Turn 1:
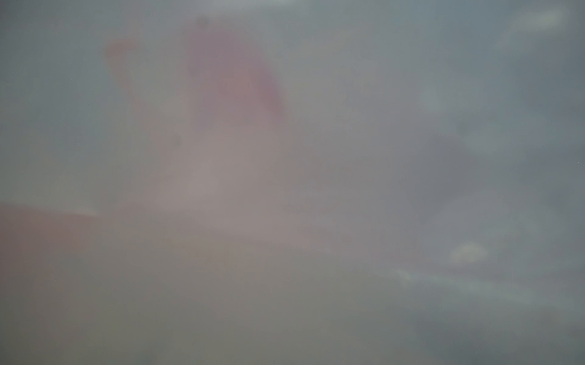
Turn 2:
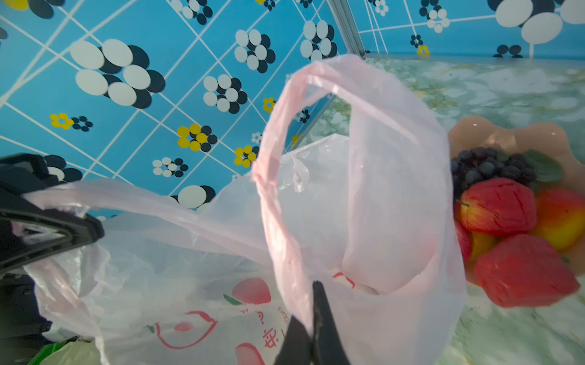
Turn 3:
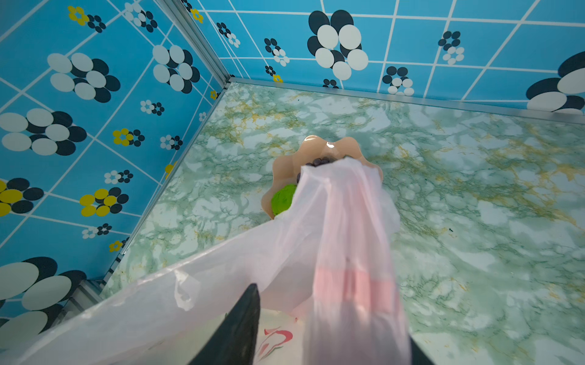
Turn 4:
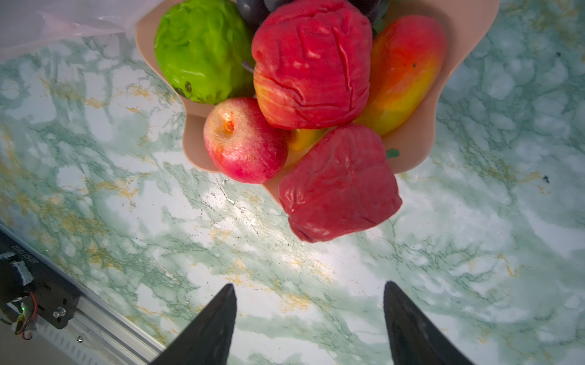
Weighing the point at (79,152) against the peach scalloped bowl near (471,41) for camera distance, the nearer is the peach scalloped bowl near (471,41).
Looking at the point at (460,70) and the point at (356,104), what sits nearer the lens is the point at (356,104).
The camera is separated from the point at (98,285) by 298 millimeters.
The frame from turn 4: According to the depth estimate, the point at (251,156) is 137 millimeters from the camera.
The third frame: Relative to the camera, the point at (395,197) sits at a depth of 434 millimeters.
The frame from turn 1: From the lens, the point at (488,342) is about 70 millimeters away.
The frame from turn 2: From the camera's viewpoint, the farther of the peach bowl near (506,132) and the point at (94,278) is the peach bowl near (506,132).
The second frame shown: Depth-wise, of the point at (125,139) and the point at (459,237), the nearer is the point at (459,237).
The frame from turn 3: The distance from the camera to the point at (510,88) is 437 millimeters.
